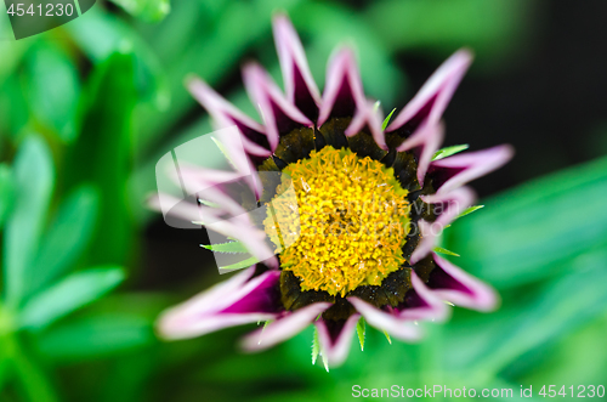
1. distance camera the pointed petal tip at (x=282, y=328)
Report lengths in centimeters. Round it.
It's roughly 10 cm from the lens.
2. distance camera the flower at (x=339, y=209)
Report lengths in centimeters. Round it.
It's roughly 13 cm from the lens.
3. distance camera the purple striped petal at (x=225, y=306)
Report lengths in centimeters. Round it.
It's roughly 11 cm from the lens.
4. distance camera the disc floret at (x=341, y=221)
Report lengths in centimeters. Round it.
It's roughly 13 cm from the lens.
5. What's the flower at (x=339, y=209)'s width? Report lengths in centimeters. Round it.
The flower at (x=339, y=209): about 5 cm.
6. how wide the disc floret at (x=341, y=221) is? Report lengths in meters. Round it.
It measures about 0.02 m.
